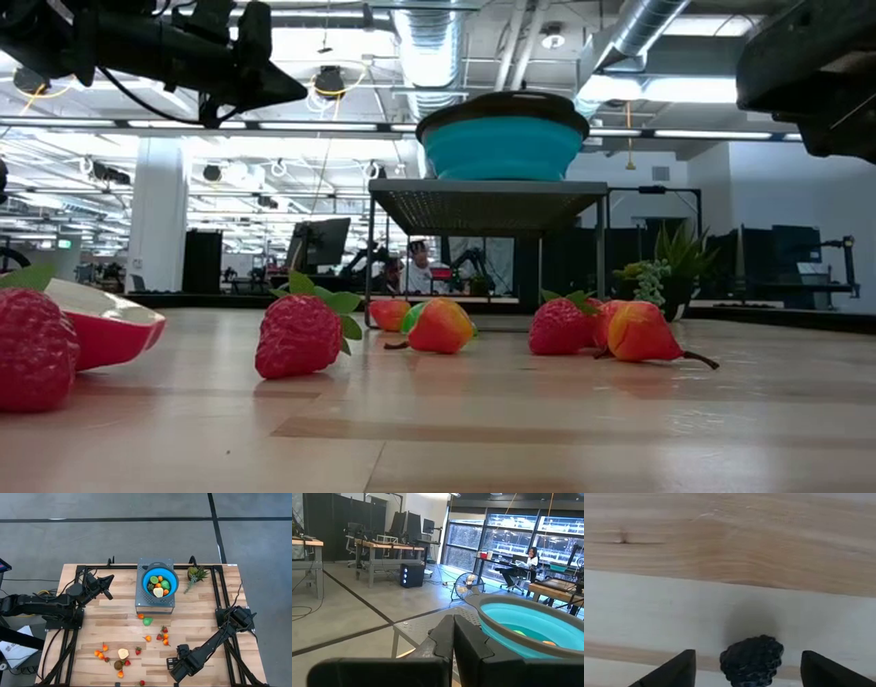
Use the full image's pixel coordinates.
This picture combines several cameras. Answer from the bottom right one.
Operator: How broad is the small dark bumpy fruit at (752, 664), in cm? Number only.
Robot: 2.8
